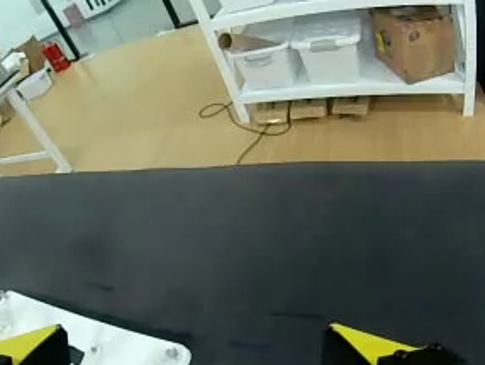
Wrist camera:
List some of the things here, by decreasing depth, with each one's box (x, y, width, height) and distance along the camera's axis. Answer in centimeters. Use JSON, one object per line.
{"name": "red object", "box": [42, 42, 29, 31], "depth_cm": 346.6}
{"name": "cardboard box", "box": [12, 37, 34, 36], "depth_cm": 331.0}
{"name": "cardboard box", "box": [290, 98, 37, 23], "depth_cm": 154.2}
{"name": "white storage bin", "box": [226, 22, 74, 68], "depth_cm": 147.6}
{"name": "cardboard box", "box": [331, 97, 40, 20], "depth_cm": 146.6}
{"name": "white metal shelf", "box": [239, 56, 226, 48], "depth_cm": 133.9}
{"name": "white storage bin", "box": [292, 14, 71, 69], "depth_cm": 130.9}
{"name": "cardboard box", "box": [371, 7, 83, 76], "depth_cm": 110.8}

